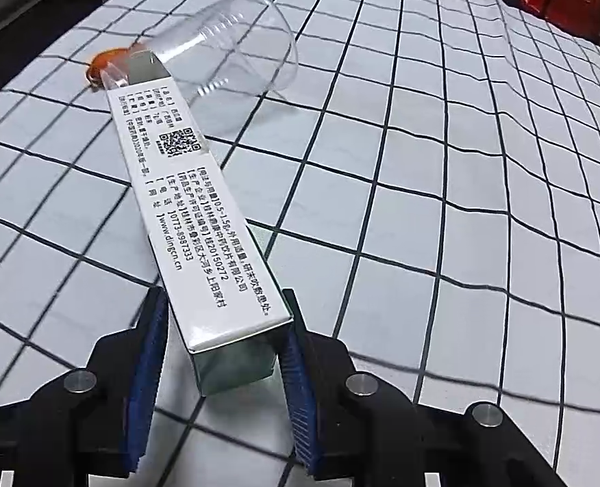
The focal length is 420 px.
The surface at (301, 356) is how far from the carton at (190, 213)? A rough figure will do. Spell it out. Five centimetres
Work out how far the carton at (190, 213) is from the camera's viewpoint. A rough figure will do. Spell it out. Eleven centimetres
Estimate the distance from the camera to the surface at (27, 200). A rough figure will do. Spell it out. Nineteen centimetres
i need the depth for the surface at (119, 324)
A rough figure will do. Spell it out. Sixteen centimetres
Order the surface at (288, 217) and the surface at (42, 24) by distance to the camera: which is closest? The surface at (288, 217)
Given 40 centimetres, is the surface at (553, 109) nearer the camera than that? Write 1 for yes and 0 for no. 1
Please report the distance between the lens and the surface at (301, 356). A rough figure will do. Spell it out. Nine centimetres
